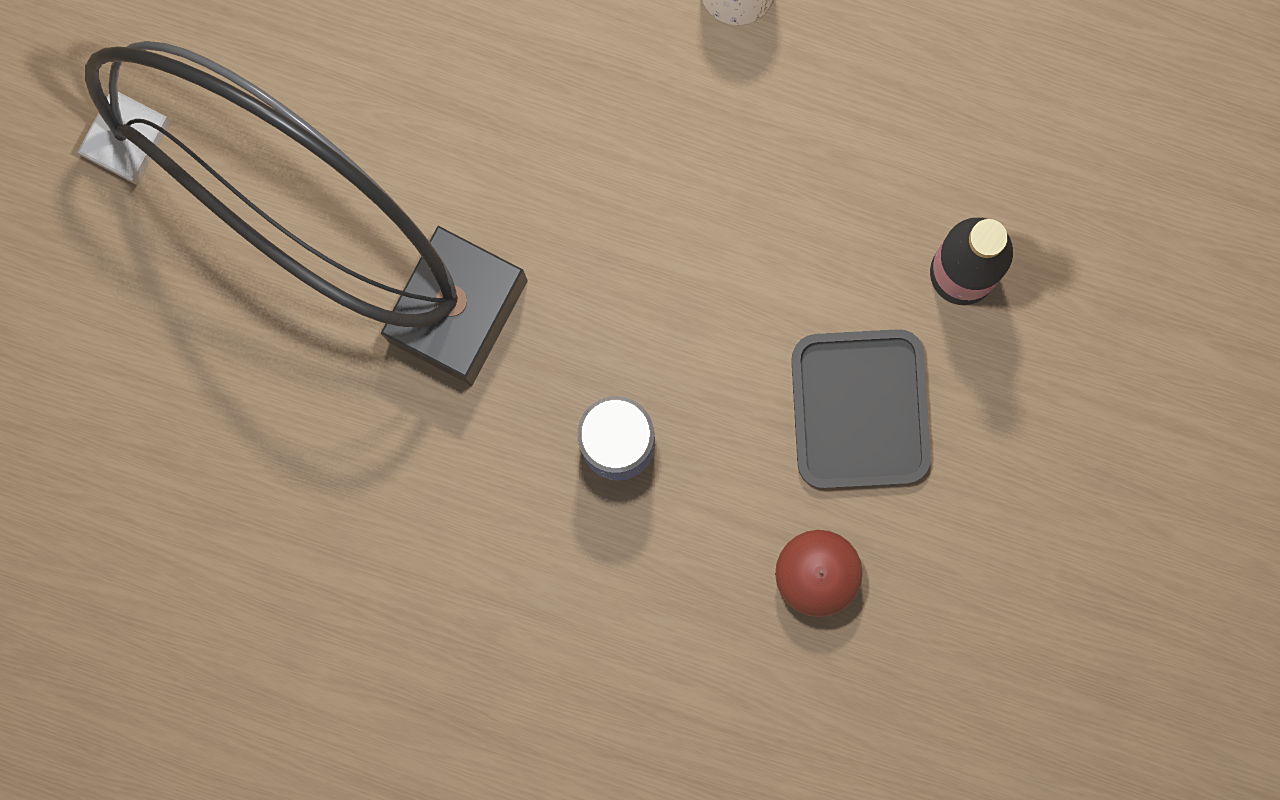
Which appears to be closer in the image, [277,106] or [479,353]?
[277,106]

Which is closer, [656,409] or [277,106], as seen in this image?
[277,106]

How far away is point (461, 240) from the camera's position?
2.69 meters

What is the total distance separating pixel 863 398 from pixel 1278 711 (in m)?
0.46

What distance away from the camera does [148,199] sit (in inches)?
109.57

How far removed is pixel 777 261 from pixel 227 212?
20.11 inches

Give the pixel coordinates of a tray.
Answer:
(860, 409)

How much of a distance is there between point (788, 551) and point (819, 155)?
364 millimetres

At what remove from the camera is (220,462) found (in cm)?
276.2

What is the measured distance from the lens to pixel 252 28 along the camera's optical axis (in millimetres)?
2795

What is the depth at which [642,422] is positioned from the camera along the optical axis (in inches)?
103.86

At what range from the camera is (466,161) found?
9.128 feet

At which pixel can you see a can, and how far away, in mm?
[616, 437], 2637 mm

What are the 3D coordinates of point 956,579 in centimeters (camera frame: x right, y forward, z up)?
(28.2, 274.5, -16.0)

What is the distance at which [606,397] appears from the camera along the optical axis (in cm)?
264.4

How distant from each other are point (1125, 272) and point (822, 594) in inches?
15.99

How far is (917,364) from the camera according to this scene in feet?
9.01

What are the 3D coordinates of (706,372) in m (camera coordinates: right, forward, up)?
(0.060, 2.764, 0.025)
